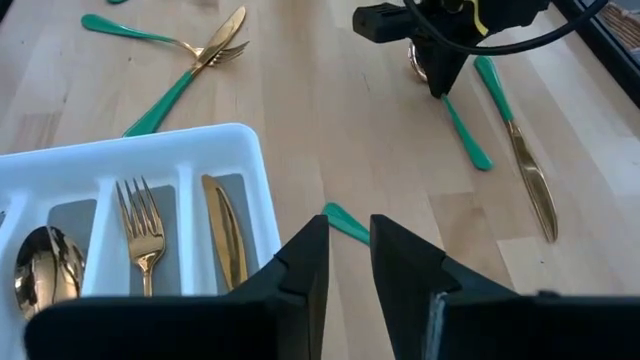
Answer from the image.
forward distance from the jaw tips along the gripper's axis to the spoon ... 79 mm
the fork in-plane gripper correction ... 146 mm left, 70 mm down
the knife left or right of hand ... left
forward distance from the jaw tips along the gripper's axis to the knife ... 125 mm
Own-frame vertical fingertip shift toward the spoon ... down
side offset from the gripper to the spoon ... 194 mm left
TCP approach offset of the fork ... 120 mm
